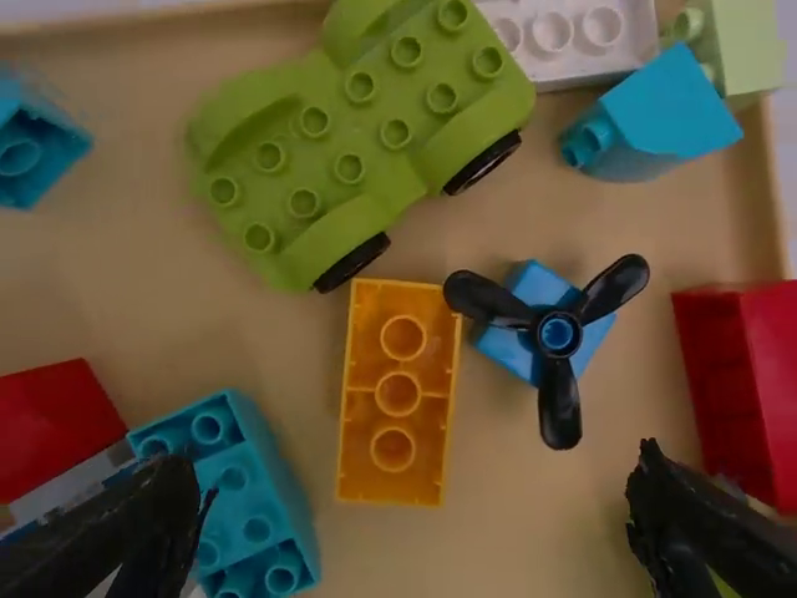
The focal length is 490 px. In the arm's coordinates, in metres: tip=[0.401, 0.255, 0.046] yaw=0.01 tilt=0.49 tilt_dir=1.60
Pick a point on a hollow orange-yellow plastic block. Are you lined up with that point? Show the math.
Hollow orange-yellow plastic block: pixel (402, 343)
Spot straight below the gripper: (412, 426)
Gap right in the picture ~ -0.003 m
Gap up in the picture ~ 0.024 m
Picture right, in the arm's axes = (cos(yaw), sin(yaw)) = (cos(0.01), sin(0.01)) = (1.000, 0.010)
Picture up, in the arm's axes = (-sin(yaw), cos(yaw)) = (-0.010, 1.000)
Move = gap right * picture right + gap up * picture up = -0.003 * (1.000, 0.010) + 0.024 * (-0.010, 1.000) = (-0.003, 0.024) m
Goal = tip + move = (0.401, 0.255) + (-0.003, 0.024) = (0.398, 0.279) m
Length of the move = sqrt((-0.003)**2 + 0.024**2) = 0.024 m
Lined up (within 0.02 m)? 0.024 >= 0.02, so no
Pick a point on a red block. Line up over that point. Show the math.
Red block: pixel (59, 417)
Spot straight below the gripper: (412, 426)
Gap right in the picture ~ -0.100 m
Gap up in the picture ~ 0.004 m
Picture right, in the arm's axes = (cos(yaw), sin(yaw)) = (cos(0.01), sin(0.01)) = (1.000, 0.010)
Picture up, in the arm's axes = (-sin(yaw), cos(yaw)) = (-0.010, 1.000)
Move = gap right * picture right + gap up * picture up = -0.100 * (1.000, 0.010) + 0.004 * (-0.010, 1.000) = (-0.100, 0.003) m
Goal = tip + move = (0.401, 0.255) + (-0.100, 0.003) = (0.301, 0.258) m
Length of the move = sqrt((-0.100)**2 + 0.003**2) = 0.100 m
Lined up before moving (within 0.02 m)? 0.100 >= 0.02, so no
